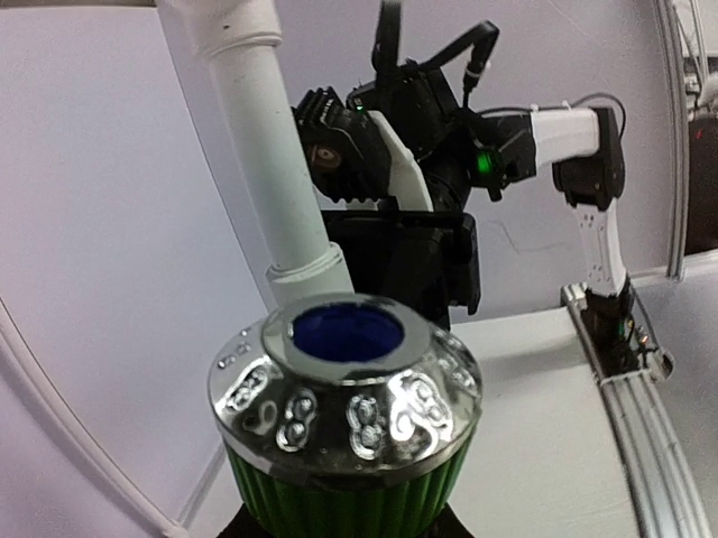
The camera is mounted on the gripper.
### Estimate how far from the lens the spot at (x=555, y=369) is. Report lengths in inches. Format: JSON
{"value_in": 25}

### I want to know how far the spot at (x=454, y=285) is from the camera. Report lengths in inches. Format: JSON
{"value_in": 8}

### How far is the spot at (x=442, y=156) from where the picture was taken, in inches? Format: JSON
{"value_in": 10}

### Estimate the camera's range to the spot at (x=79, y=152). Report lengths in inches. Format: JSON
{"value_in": 20}

